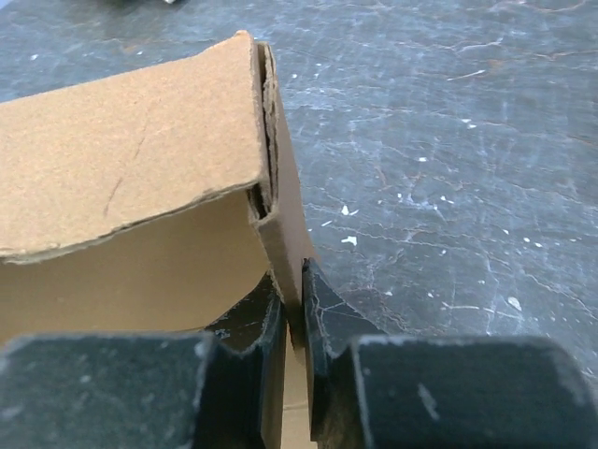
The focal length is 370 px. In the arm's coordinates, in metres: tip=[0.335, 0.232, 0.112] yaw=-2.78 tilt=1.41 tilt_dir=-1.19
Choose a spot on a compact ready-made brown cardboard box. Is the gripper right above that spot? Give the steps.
Compact ready-made brown cardboard box: at (150, 205)
Where the gripper would land: (294, 267)
Offset right in the picture: about -0.016 m
Offset up in the picture: about -0.021 m (as if seen from straight overhead; perspective puts the point's pixel above the landing spot)
Picture right, in the arm's axes = (cos(yaw), sin(yaw)) = (cos(-2.78), sin(-2.78)) = (-0.935, -0.354)
Picture up, in the arm's axes = (-sin(yaw), cos(yaw)) = (0.354, -0.935)
Move = offset right * picture right + offset up * picture up = -0.016 * (-0.935, -0.354) + (-0.021) * (0.354, -0.935) = (0.008, 0.025) m
New position = tip + move = (0.335, 0.232) + (0.008, 0.025) = (0.343, 0.257) m
Length of the move = sqrt(0.008^2 + 0.025^2) = 0.026 m
Lined up (within 0.02 m)? 0.026 >= 0.02, so no
